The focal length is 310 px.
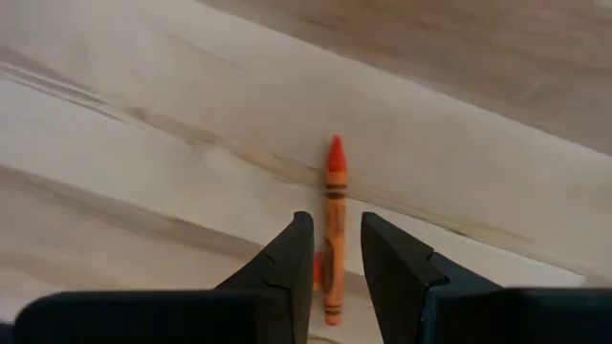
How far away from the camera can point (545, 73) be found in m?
0.11

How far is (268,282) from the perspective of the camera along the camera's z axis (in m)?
0.06

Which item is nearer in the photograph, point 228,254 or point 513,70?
point 513,70

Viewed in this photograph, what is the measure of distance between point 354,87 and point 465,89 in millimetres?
41

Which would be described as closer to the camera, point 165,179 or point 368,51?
point 368,51

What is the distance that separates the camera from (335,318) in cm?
15.0

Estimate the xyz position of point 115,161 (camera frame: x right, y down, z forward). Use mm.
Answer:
(-82, -4, 128)

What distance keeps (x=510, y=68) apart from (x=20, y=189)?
205 millimetres

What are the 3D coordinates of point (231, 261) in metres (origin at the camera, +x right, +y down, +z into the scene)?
(-0.038, 0.042, 0.145)

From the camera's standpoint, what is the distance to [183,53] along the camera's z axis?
111mm

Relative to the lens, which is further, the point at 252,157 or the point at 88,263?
the point at 88,263

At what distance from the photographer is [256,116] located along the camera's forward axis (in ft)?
0.39

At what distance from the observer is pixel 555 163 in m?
0.12

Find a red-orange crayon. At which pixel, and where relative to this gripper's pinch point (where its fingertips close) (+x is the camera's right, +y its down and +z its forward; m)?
(332, 229), offset (-0.002, 0.007, 0.024)

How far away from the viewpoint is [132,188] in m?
0.13

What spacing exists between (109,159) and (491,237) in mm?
168

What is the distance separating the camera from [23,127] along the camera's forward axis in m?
0.12

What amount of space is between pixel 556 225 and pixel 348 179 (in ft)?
0.31
